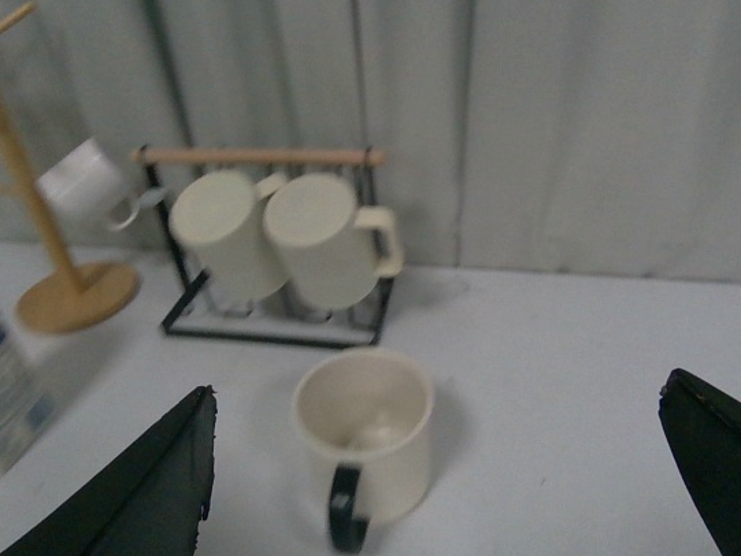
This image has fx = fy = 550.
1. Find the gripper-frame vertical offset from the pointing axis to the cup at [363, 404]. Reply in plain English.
In the tool frame, the up-or-down offset from the tool line to the cup at [363, 404] is 23.8 centimeters down.
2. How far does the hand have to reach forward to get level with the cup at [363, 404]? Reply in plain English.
Along the tool axis, the cup at [363, 404] sits beyond the tool tip by 24.0 centimeters.
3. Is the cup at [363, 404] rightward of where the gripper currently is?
no
